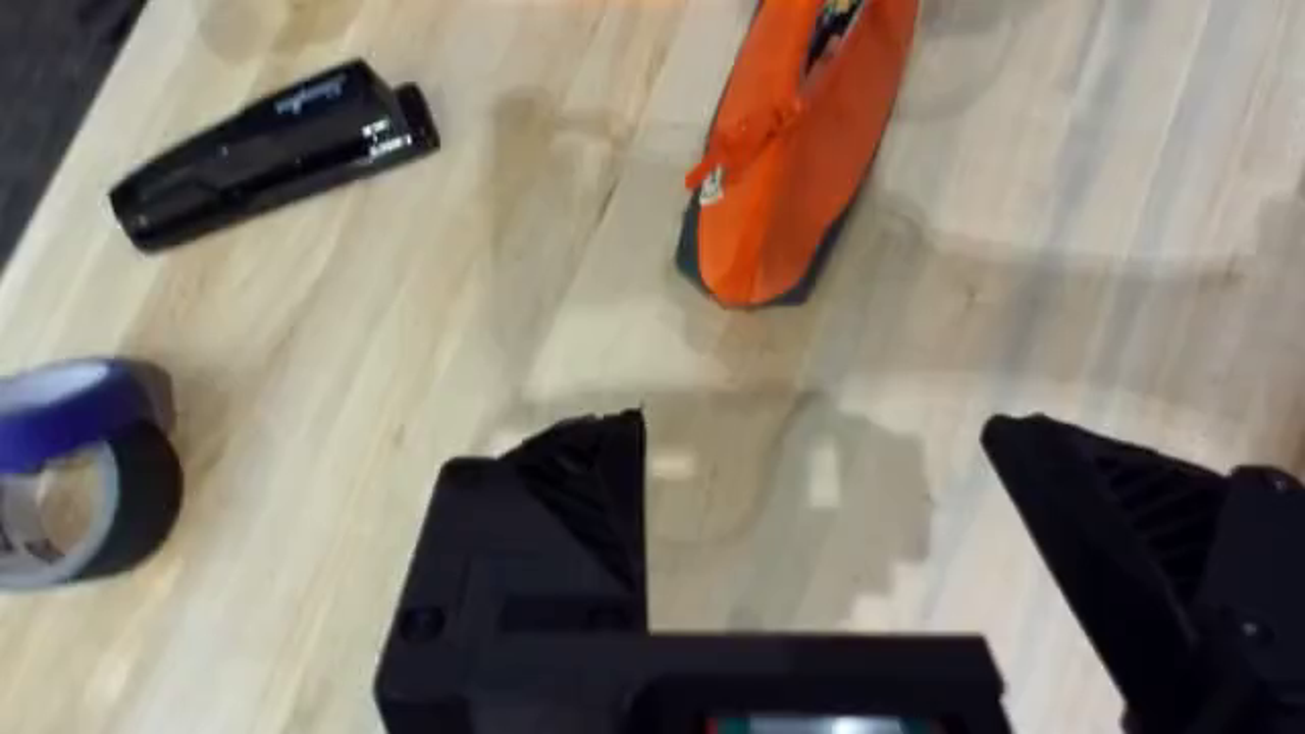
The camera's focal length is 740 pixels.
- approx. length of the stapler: 6.9 in
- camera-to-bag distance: 12.7 in
